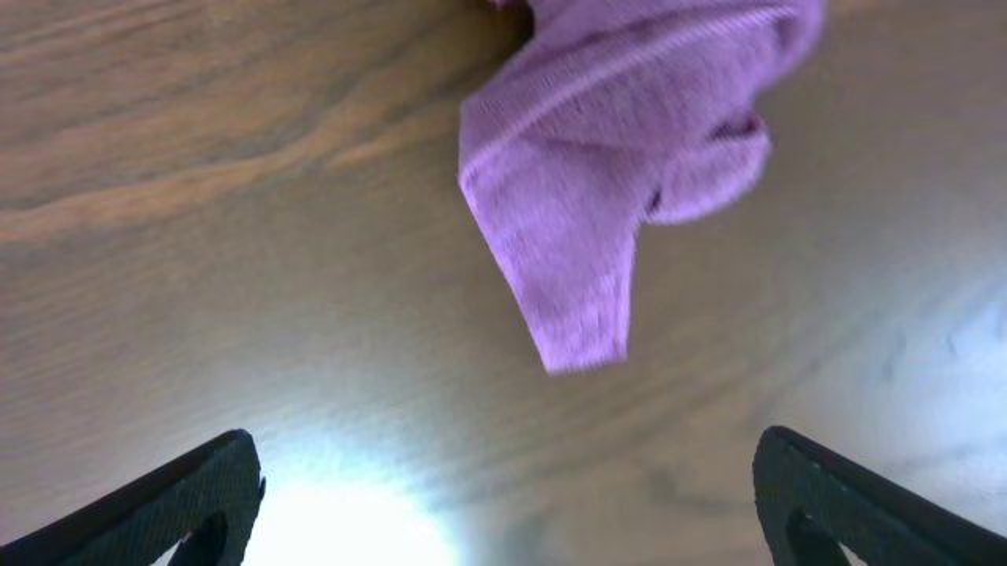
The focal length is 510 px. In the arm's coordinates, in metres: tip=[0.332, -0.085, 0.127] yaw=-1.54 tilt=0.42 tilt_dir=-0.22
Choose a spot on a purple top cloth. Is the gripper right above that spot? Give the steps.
Purple top cloth: at (617, 139)
Spot straight below the gripper: (466, 351)
Gap right in the image: about 0.058 m
Gap up in the image: about 0.088 m
Image right, in the arm's axes = (cos(yaw), sin(yaw)) = (cos(-1.54), sin(-1.54)) = (0.031, -1.000)
Image up, in the arm's axes = (-sin(yaw), cos(yaw)) = (1.000, 0.031)
Move = gap right * image right + gap up * image up = 0.058 * (0.031, -1.000) + 0.088 * (1.000, 0.031) = (0.090, -0.055) m
Target = tip + move = (0.332, -0.085) + (0.090, -0.055) = (0.422, -0.140) m
Length of the move = sqrt(0.090^2 + (-0.055)^2) = 0.105 m
Lined up (within 0.02 m)? 0.105 >= 0.02, so no
